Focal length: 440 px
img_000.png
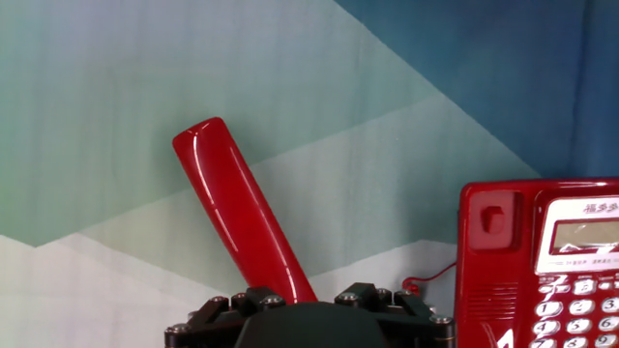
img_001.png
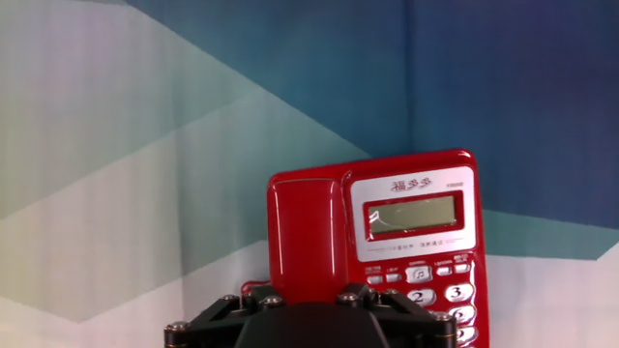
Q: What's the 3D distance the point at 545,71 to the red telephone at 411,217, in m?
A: 0.19 m.
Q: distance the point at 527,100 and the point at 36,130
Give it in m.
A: 0.45 m.
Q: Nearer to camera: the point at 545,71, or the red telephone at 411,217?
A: The red telephone at 411,217.
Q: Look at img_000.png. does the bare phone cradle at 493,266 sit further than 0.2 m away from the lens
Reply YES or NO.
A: YES.
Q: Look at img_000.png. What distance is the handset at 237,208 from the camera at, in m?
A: 0.37 m.
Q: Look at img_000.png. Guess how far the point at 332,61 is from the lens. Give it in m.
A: 0.39 m.
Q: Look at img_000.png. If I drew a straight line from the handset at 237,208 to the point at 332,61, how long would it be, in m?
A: 0.16 m.
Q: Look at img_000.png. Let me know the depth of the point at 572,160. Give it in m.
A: 0.42 m.
